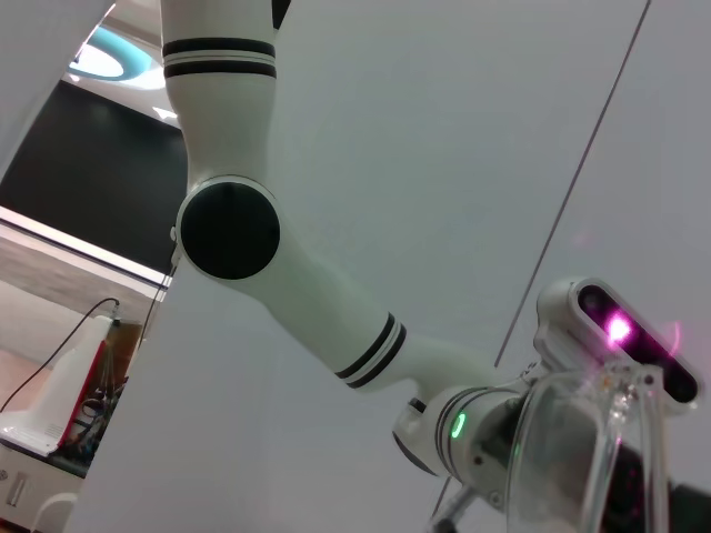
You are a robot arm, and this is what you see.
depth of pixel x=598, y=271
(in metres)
0.77 metres

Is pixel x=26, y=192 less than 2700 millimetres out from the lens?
nope

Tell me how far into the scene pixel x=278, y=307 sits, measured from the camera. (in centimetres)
41 centimetres

